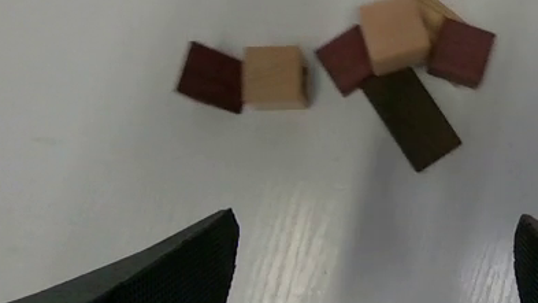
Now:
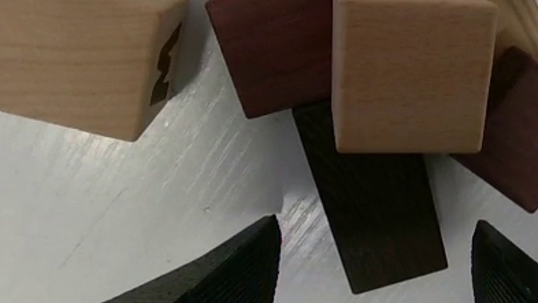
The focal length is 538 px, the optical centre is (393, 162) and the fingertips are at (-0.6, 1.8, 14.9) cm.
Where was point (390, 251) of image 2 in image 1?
[428, 141]
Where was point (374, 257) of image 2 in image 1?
[421, 147]
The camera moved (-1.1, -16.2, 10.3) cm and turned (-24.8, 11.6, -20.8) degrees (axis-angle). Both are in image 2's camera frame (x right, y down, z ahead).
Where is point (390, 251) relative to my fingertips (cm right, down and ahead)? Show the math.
In image 1: (428, 141)
Lens distortion: small
Corrected for the turn = (428, 141) rotated by (24.8, -11.6, 20.8) degrees = (369, -113)
Parallax in y = -113 - 251 = -364 px
Pixels from centre = -113 - 162 = -275 px
Depth = (focal length * move down - pixels from centre * move ahead) / parallax = (538 * (-16.2) - (-275) * 10.3) / (-364) = (-8715.6 - (-2832.5)) / (-364) = -5883.1 / (-364) = 16.2 cm
Right of the camera = (x - centre x) * depth / focal length = (390 - 393) * 16.2 / 538 = -0.1 cm
Down from the camera = (y - centre y) * depth / focal length = (251 - 162) * 16.2 / 538 = 2.7 cm
From the fingertips = (right, down, depth) - fingertips = (-0.1, 2.7, 16.2) - (-0.6, 1.8, 14.9) = (0.5, 0.9, 1.3) cm
Would the fingertips close on that exact spot? maybe
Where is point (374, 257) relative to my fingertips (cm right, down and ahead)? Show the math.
In image 1: (421, 147)
Lens distortion: small
Corrected for the turn = (421, 147) rotated by (24.8, -11.6, 20.8) degrees = (359, -110)
Parallax in y = -110 - 257 = -367 px
Pixels from centre = -110 - 162 = -272 px
Depth = (focal length * move down - pixels from centre * move ahead) / parallax = (538 * (-16.2) - (-272) * 10.3) / (-367) = (-8715.6 - (-2801.6)) / (-367) = -5914 / (-367) = 16.1 cm
Right of the camera = (x - centre x) * depth / focal length = (374 - 393) * 16.1 / 538 = -0.6 cm
Down from the camera = (y - centre y) * depth / focal length = (257 - 162) * 16.1 / 538 = 2.8 cm
From the fingertips = (right, down, depth) - fingertips = (-0.6, 2.8, 16.1) - (-0.6, 1.8, 14.9) = (0.0, 1.0, 1.2) cm
Would the fingertips close on that exact spot? maybe
